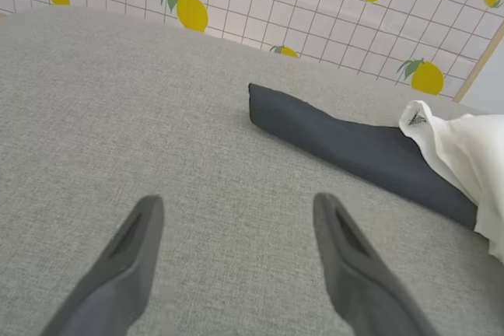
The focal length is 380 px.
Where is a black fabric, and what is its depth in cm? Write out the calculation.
Location: (367, 149)
Opposite edges: (248, 91), (459, 190)
Size in pixels = √((459 - 248)² + (190 - 91)²) = 233 px
Real size ≈ 16.1 cm
Distance from the camera = focal length × real size / size in pixels = 380 × 16.1 / 233 = 26.3 cm
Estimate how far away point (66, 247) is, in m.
0.186
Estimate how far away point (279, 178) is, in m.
0.246
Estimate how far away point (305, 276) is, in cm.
19.7
